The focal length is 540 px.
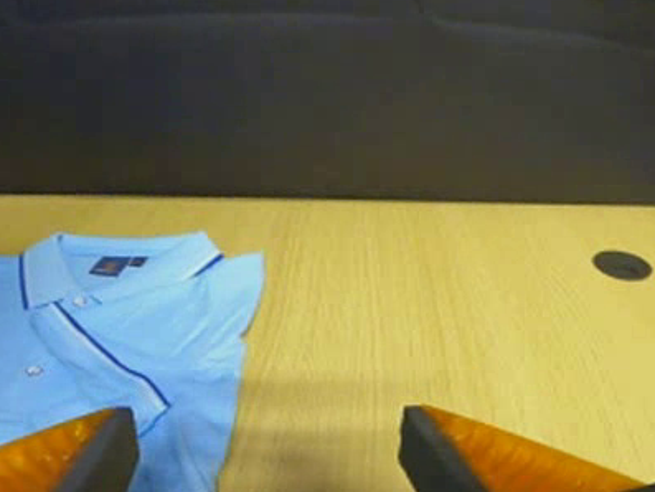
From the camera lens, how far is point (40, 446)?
0.371 feet

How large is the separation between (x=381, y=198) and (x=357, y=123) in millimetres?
103

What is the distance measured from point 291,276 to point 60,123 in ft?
0.981

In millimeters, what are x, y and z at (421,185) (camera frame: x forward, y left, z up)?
(528, -97, 68)

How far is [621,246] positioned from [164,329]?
0.429m

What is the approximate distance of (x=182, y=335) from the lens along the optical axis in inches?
13.56

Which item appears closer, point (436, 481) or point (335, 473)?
point (436, 481)

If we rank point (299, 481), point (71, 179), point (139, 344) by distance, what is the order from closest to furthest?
1. point (299, 481)
2. point (139, 344)
3. point (71, 179)

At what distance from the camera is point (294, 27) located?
1.334ft

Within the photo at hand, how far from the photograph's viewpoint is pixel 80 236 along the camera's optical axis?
1.504 ft

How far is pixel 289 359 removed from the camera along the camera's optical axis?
33.6 cm

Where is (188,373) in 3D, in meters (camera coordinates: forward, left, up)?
(0.309, 0.084, -0.091)

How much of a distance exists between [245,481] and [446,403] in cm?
12.9

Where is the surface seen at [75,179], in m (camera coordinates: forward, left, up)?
(0.520, 0.273, 0.080)

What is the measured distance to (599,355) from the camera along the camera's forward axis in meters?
0.332

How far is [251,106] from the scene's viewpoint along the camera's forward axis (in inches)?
18.24

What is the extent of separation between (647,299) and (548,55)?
0.836 ft

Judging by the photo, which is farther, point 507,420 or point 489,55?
point 489,55

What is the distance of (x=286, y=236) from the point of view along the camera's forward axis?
48.7cm

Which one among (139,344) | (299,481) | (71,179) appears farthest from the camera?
(71,179)

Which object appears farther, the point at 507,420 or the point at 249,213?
the point at 249,213

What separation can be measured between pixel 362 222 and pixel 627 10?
1.145ft

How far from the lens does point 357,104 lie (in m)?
0.462
